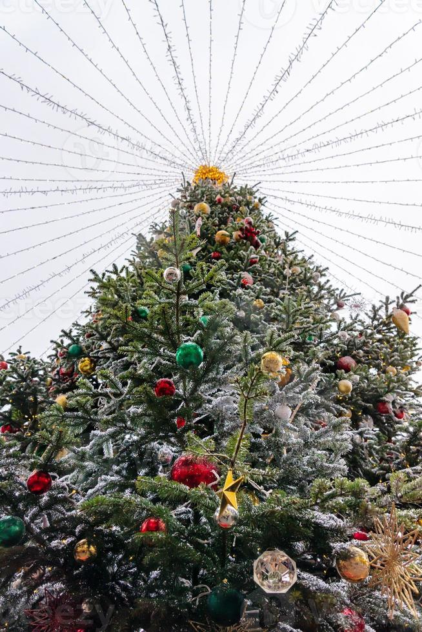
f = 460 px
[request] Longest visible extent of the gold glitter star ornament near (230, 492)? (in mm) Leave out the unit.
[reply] 101
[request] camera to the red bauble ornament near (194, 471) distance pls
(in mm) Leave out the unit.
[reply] 1264
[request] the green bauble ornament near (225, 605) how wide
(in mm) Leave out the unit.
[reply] 91
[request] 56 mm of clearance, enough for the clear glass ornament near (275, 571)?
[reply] no
